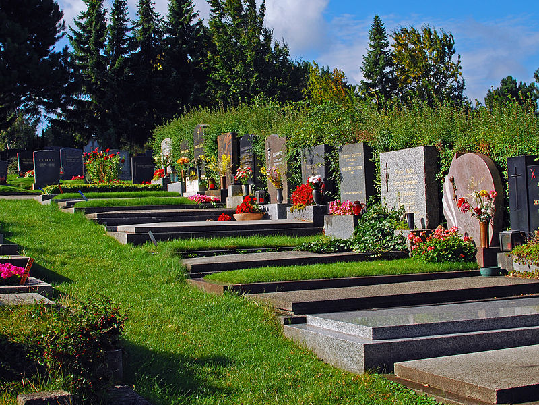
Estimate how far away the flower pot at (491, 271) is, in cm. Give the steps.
Edges: (480, 271), (500, 271)
Actual size ≈ 34.4 cm
Apparent size = 500 - 480 = 20 px
Focal length ≈ 570 px
Depth = focal length · actual size / apparent size = 570 · 34.4 / 20 = 980.4 cm
